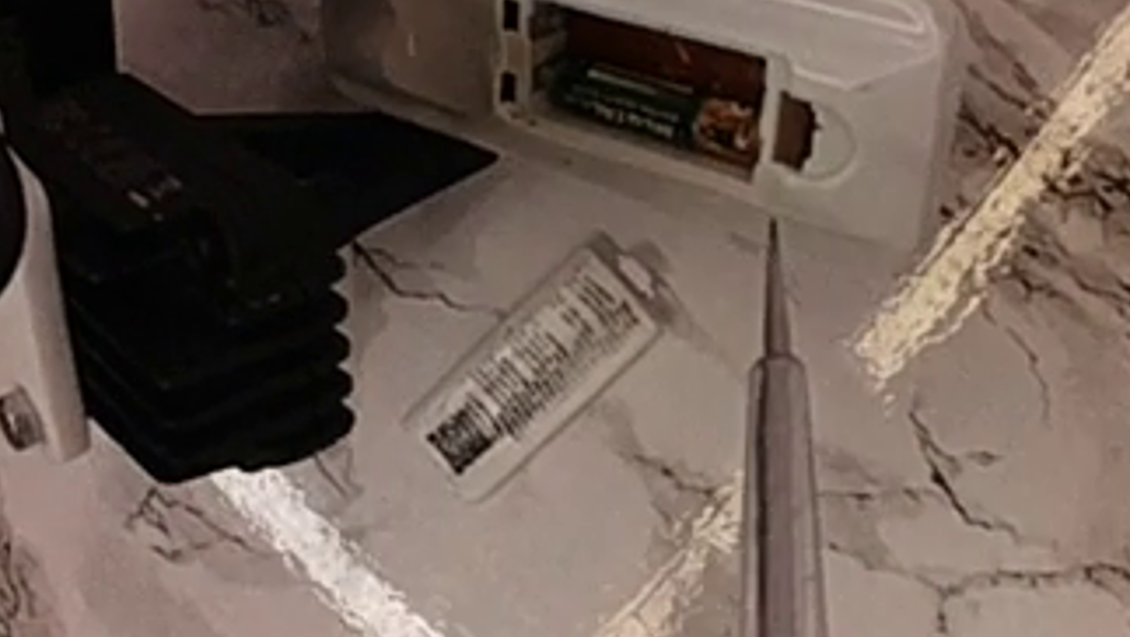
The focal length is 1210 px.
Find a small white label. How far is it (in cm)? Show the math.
Pixel: (575, 337)
Edges: (501, 327), (580, 411)
Apparent size = √((580 - 501)² + (411 - 327)²) = 115 px
Real size ≈ 2.4 cm
Depth = focal length · real size / apparent size = 1210 · 2.4 / 115 = 25.3 cm
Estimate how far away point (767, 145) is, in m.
0.19
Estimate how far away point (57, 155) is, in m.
0.12
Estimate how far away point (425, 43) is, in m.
0.22
